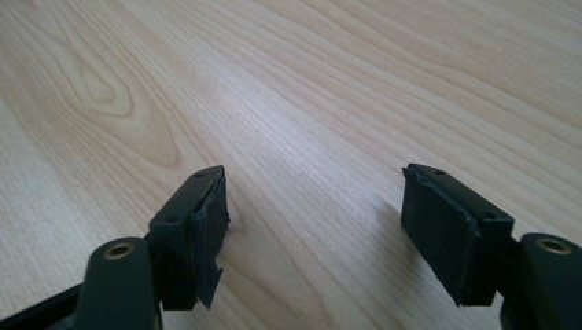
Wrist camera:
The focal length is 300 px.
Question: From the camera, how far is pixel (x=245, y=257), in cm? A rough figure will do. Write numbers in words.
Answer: Ten centimetres

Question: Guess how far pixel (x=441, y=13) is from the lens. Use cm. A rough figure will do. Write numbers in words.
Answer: Seventeen centimetres

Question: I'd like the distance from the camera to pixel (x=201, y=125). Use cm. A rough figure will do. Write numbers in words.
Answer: Thirteen centimetres

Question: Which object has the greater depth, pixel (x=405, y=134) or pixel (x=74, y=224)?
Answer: Pixel (x=405, y=134)

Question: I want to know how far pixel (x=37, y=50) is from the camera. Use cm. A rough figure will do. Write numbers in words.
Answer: Fifteen centimetres

